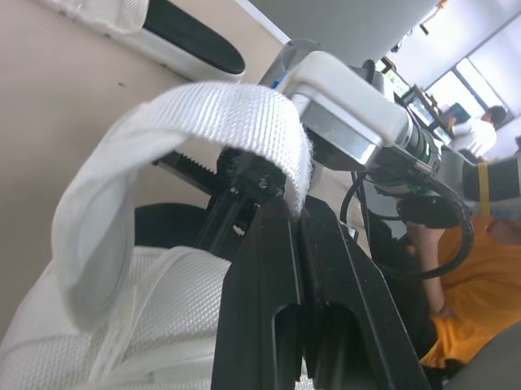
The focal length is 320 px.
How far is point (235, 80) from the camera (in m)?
0.337
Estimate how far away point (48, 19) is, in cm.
23.8
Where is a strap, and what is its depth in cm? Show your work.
Position in the image: (482, 166)
Edge pixels: (482, 162), (485, 215)
Apparent size = √((485 − 482)² + (215 − 162)²) = 53 px
Real size ≈ 5.2 cm
Distance from the camera = focal length × real size / apparent size = 320 × 5.2 / 53 = 31.4 cm
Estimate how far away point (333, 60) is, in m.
0.115
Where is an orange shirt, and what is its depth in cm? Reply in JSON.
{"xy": [482, 288], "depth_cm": 97.0}
